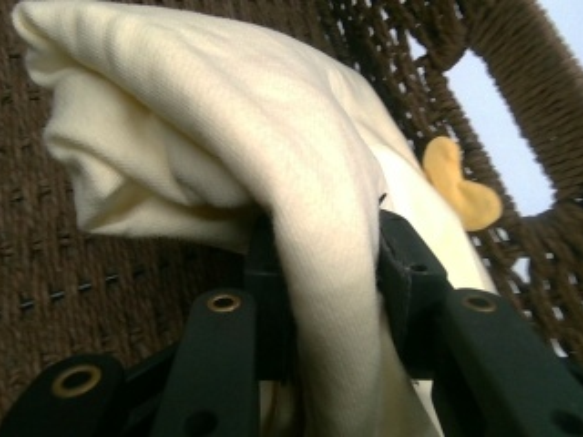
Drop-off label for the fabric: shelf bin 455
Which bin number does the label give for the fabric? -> Bin 455
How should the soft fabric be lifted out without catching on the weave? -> Grip firmly and lift slowly
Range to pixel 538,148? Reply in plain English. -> Depth: 15.4 centimetres.
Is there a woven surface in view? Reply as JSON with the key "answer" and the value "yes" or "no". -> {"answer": "yes"}
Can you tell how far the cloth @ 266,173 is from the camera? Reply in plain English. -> The cloth @ 266,173 sits about 7.2 centimetres away.
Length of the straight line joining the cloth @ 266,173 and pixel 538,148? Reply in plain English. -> Approximately 13.1 centimetres.
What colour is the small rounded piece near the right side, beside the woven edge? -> Yellow-orange
